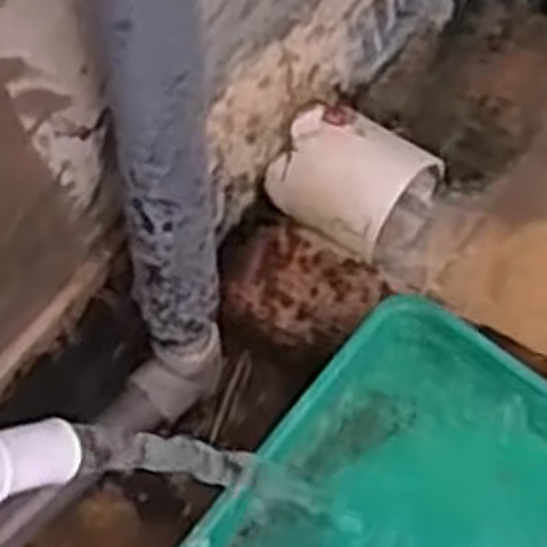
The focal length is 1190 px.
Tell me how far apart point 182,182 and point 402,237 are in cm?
23.1

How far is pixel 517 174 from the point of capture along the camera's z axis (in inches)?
27.82

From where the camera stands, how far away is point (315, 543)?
554mm

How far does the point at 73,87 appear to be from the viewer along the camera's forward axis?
477 millimetres

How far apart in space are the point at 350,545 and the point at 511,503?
78mm

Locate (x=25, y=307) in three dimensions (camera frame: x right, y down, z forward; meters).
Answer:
(-0.111, 0.015, 0.545)

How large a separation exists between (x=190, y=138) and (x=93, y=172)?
63 millimetres

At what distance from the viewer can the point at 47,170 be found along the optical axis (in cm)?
48.3

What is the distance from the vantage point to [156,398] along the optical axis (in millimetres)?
620

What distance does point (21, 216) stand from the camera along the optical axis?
0.49m

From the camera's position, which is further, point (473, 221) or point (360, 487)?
point (473, 221)

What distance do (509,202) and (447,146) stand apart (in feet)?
0.17

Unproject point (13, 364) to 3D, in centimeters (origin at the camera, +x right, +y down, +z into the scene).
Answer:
(-11.8, 4.1, 55.7)

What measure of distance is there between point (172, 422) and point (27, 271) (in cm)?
13.6

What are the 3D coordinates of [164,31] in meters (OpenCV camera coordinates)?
(-0.039, -0.086, 0.422)

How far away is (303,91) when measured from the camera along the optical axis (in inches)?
25.57

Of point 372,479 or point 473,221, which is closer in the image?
point 372,479

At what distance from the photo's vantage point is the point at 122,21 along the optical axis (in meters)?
0.41

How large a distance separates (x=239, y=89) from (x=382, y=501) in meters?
0.21

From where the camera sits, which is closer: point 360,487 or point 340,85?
point 360,487

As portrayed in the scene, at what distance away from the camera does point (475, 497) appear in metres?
0.56
